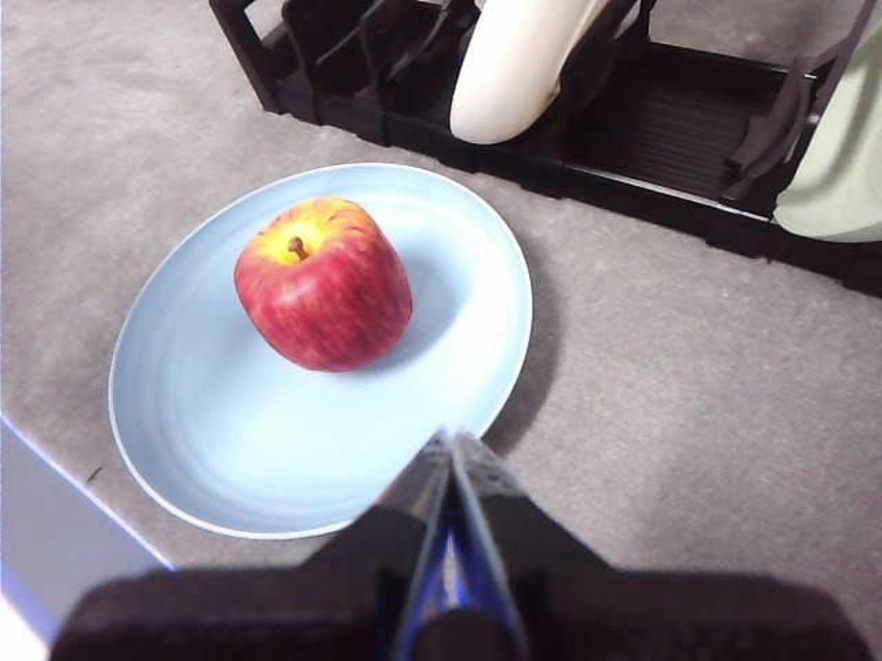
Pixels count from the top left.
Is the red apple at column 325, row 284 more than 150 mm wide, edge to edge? no
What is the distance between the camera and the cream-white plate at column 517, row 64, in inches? roughly 9.1 in
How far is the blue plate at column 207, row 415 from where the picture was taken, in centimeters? roughly 28.9 cm
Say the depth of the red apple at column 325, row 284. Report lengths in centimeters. roughly 24.0 cm
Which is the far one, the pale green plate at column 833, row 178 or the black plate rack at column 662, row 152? the black plate rack
